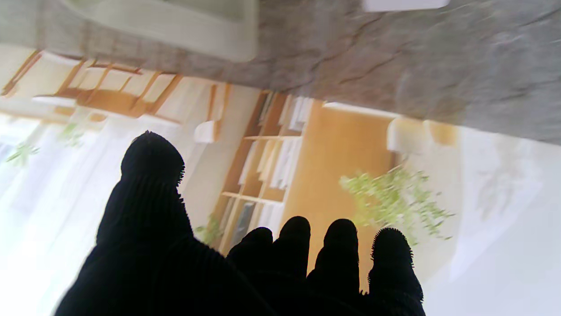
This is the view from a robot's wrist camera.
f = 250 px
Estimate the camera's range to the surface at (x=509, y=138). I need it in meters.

The camera is 0.439 m from the surface at (x=509, y=138).

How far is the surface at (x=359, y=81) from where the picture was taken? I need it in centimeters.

It's about 38.5 cm away.

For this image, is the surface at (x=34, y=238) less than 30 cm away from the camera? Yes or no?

no

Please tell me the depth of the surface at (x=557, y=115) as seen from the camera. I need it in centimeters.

Its depth is about 34.1 cm.

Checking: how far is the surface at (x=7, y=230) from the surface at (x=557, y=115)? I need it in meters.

Best guess: 0.895 m.

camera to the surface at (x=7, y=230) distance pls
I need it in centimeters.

41.4 cm, roughly.

